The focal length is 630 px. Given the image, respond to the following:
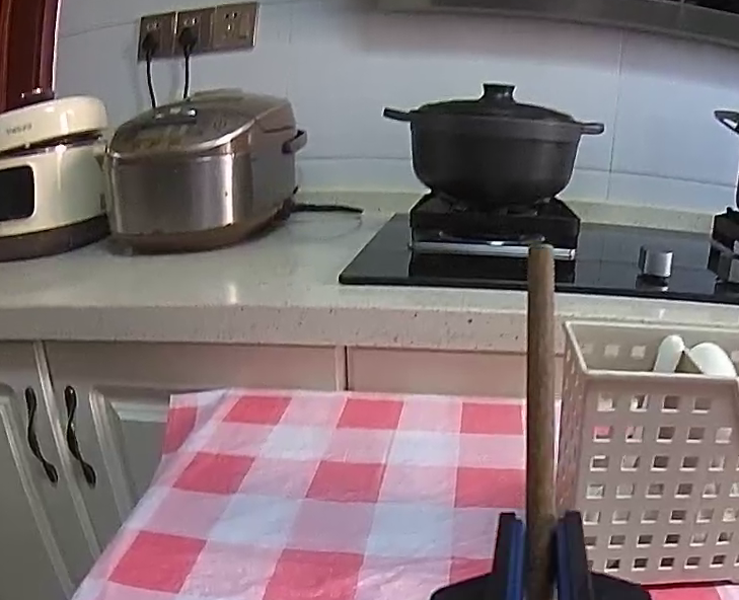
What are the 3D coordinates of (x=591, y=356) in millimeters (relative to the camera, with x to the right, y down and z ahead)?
(136, 34, 367)

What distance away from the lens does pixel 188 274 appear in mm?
744

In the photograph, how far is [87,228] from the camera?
95.4cm

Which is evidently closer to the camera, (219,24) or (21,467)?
(21,467)

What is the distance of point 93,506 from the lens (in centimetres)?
75.0

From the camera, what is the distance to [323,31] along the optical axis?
1.101 meters

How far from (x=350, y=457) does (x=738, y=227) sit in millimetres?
657

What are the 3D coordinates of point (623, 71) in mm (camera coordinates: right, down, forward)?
(437, -432, 1026)

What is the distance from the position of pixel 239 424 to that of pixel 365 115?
2.371ft

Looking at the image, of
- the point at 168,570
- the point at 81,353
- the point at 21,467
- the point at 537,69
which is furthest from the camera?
the point at 537,69

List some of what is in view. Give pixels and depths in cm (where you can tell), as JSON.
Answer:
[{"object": "brown wooden chopstick", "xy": [541, 424], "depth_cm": 12.0}, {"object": "white perforated basket", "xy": [681, 469], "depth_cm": 29.6}, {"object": "stove", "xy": [625, 267]}, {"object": "rice cooker", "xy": [205, 180], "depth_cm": 82.0}]

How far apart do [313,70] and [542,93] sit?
42.3cm

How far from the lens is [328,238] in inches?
35.86

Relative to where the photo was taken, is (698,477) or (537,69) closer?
(698,477)

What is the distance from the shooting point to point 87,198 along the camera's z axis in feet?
3.091

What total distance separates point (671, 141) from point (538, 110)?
0.436 meters

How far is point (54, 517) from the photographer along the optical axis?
30.17 inches

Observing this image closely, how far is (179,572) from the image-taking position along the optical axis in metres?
0.374
